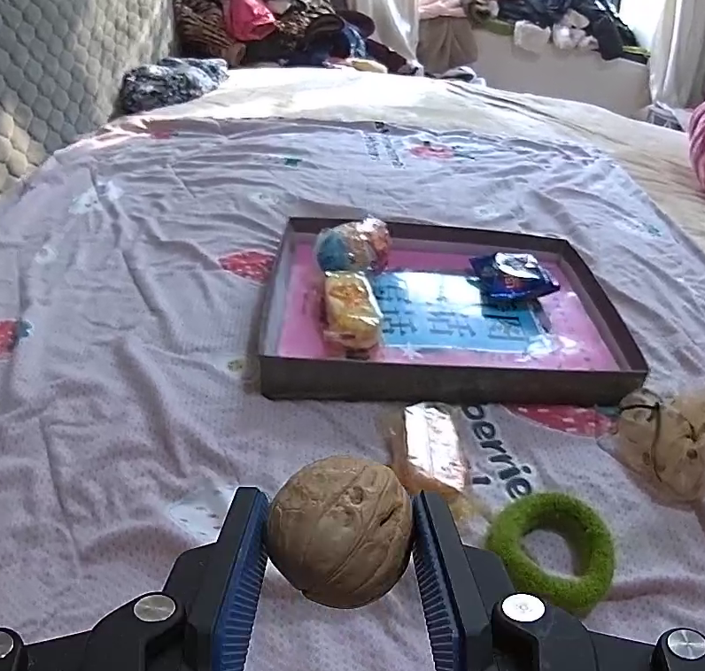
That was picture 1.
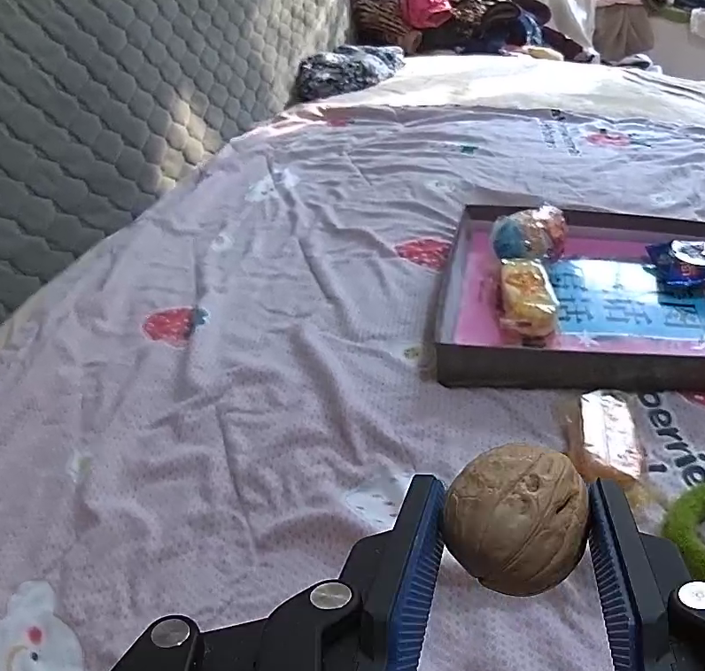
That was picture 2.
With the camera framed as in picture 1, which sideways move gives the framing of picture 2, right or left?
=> Left.
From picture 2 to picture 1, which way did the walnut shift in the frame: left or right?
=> Left.
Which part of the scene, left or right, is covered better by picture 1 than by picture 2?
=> Right.
